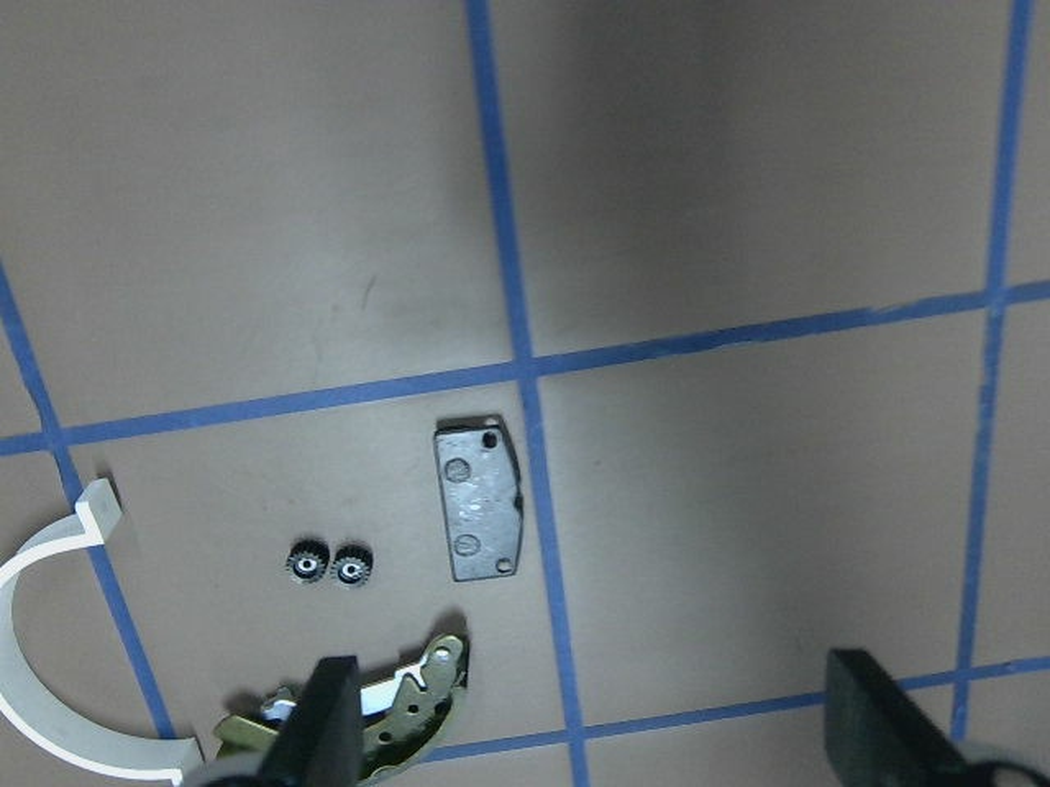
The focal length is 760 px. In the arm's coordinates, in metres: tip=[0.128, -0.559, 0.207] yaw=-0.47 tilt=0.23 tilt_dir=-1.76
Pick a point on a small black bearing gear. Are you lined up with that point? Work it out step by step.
Small black bearing gear: at (307, 558)
Spot straight below the gripper: (525, 358)
Error right in the image ≈ -0.120 m
Error up in the image ≈ -0.106 m
Image right, in the arm's axes = (cos(yaw), sin(yaw)) = (cos(-0.47), sin(-0.47)) = (0.892, -0.453)
Image up, in the arm's axes = (-sin(yaw), cos(yaw)) = (0.453, 0.892)
Move = error right × image right + error up × image up = -0.120 × (0.892, -0.453) + (-0.106) × (0.453, 0.892) = (-0.155, -0.040) m
Goal = tip + move = (0.128, -0.559) + (-0.155, -0.040) = (-0.027, -0.599) m
Length of the move = √((-0.155)² + (-0.040)²) = 0.160 m
Lined up (within 0.02 m)? 0.160 ≥ 0.02, so no
